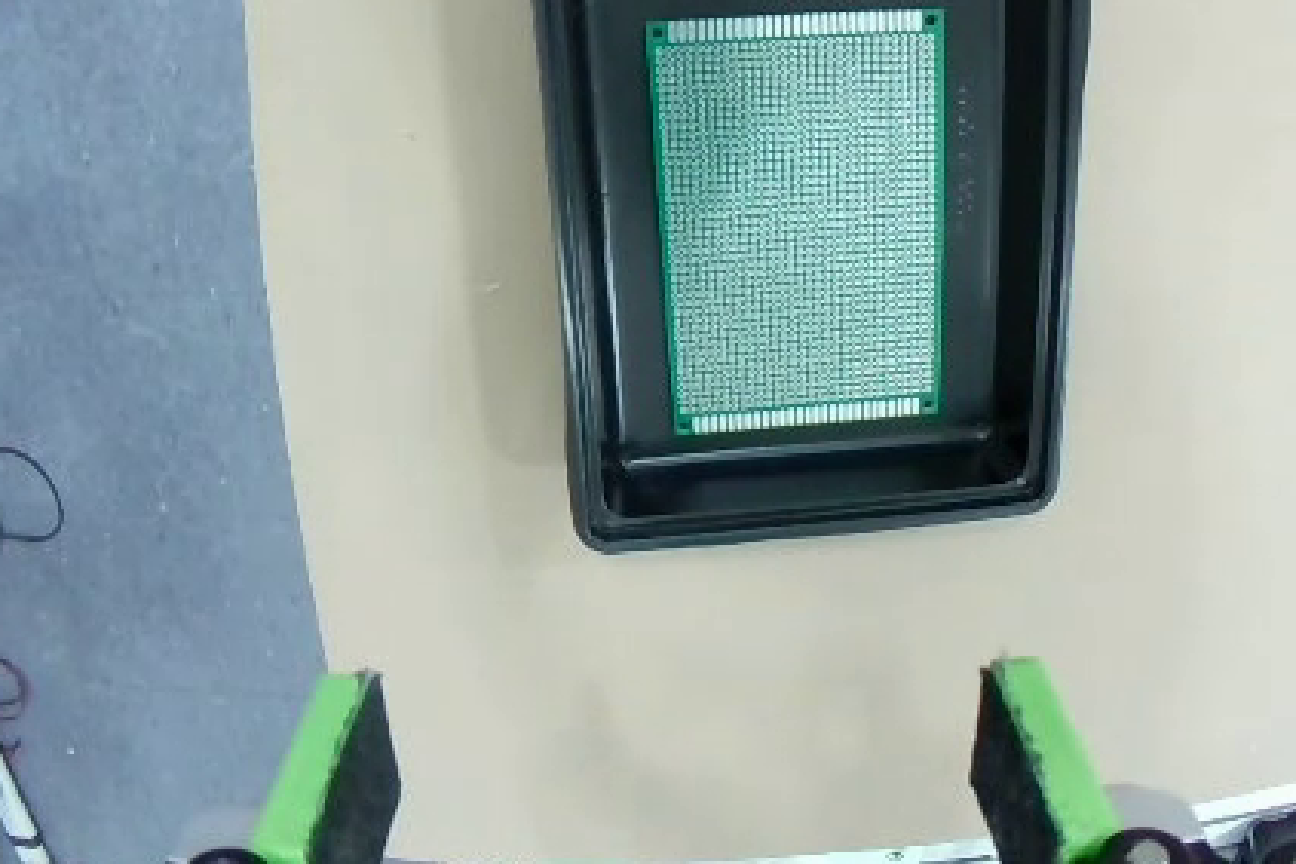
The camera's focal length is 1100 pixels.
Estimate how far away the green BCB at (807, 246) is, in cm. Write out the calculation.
True span ≈ 11.8 cm
Opposite edges: (793, 13), (818, 423)
Span in pixels = √((818 − 793)² + (423 − 13)²) = 411 px
Distance from the camera = focal length × true span ÷ span in pixels = 1100 × 11.8 ÷ 411 = 31.6 cm
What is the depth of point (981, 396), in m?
0.32
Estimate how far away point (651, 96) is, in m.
0.28
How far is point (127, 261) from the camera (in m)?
1.17
